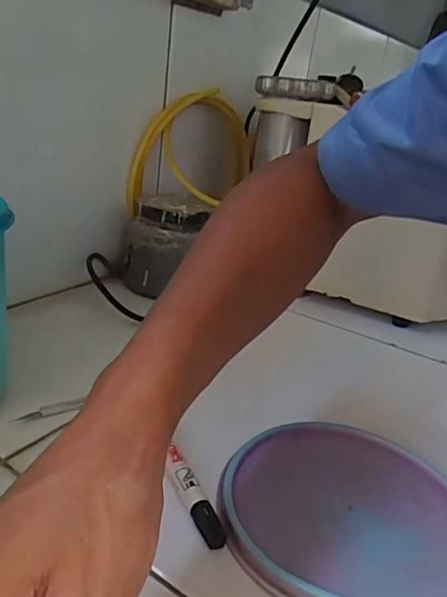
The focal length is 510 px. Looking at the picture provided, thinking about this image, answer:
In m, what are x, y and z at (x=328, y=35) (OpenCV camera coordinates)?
(0.208, -0.525, 1.041)

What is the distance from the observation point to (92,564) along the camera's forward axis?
0.162 m

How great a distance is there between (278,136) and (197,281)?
0.447m

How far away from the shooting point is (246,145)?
85.1cm

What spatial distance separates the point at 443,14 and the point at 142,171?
1241mm

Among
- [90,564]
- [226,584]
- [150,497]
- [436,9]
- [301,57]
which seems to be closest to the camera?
[90,564]

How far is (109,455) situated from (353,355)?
1.463ft

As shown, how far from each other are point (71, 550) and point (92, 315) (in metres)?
0.459

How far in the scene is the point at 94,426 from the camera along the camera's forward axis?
196 mm

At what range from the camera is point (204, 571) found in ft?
0.956

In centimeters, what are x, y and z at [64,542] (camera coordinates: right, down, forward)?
(-5.2, 7.9, 16.5)

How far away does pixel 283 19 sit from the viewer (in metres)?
0.880

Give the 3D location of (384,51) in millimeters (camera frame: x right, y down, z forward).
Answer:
(396, -609, 1293)

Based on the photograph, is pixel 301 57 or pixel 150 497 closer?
pixel 150 497

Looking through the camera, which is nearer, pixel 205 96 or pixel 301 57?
pixel 205 96

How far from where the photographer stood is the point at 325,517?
1.115ft

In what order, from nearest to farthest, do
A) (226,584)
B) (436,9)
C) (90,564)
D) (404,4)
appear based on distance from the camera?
(90,564) → (226,584) → (404,4) → (436,9)

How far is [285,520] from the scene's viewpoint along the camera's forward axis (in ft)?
1.102

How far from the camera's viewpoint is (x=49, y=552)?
16.3 cm

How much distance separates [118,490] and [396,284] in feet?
1.558

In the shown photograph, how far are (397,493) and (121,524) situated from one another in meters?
0.249

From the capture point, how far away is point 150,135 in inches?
25.30

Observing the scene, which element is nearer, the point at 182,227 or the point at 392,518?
the point at 392,518
